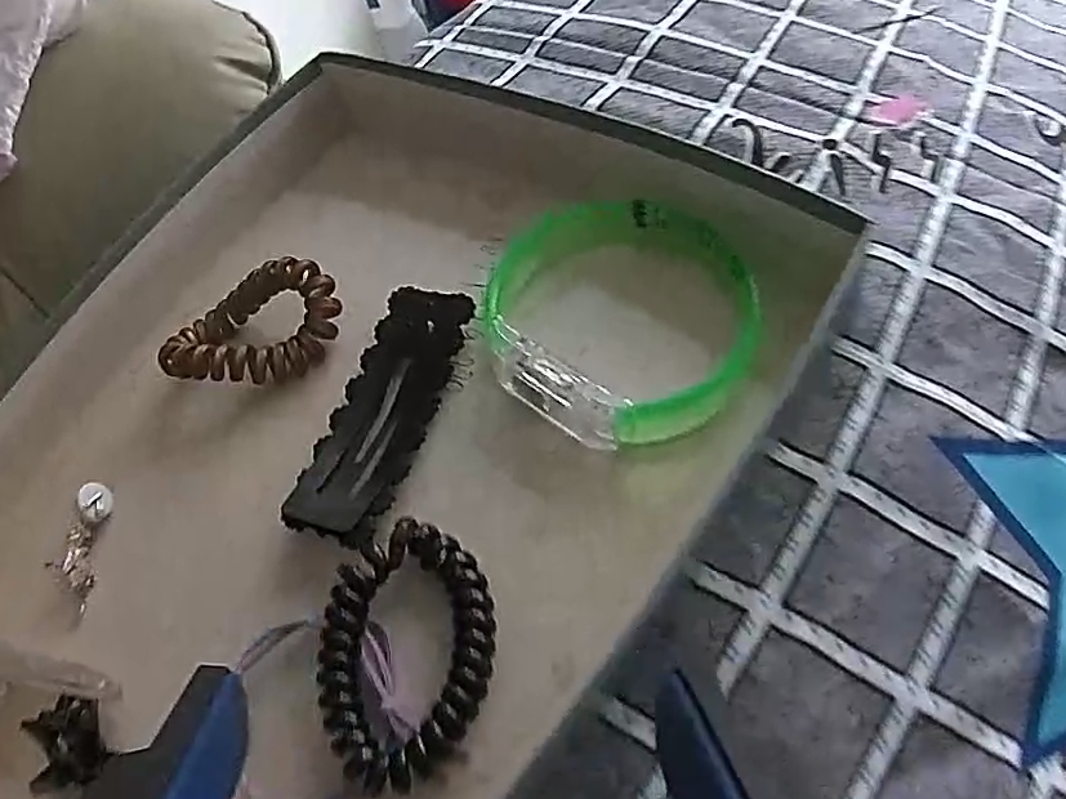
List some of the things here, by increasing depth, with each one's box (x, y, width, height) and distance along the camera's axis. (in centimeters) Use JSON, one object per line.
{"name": "black spiral hair tie", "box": [317, 518, 178, 277], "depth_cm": 17.2}
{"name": "black hair clip", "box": [21, 695, 92, 99], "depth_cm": 18.8}
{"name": "green plastic bracelet", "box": [478, 198, 285, 252], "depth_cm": 19.5}
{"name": "black hair clip", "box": [281, 287, 193, 258], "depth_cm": 21.6}
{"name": "silver earring", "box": [46, 482, 69, 140], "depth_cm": 22.6}
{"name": "brown braided hair tie", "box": [157, 256, 186, 128], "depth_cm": 22.9}

